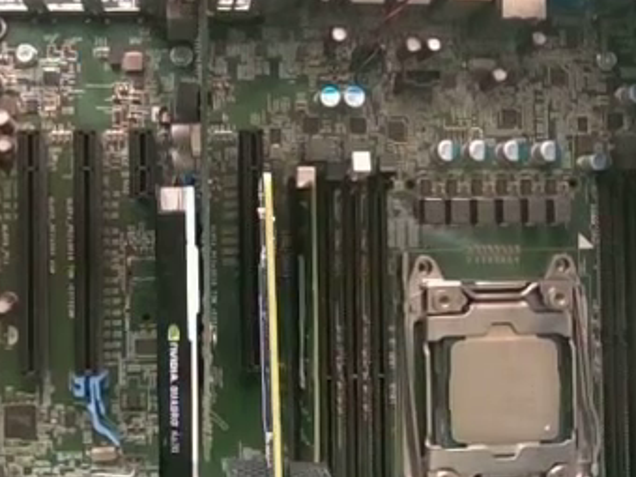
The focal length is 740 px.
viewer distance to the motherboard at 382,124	12 inches
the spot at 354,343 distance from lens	11 inches
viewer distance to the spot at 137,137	10 inches
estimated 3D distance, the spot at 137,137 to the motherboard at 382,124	4 inches
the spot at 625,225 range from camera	12 inches
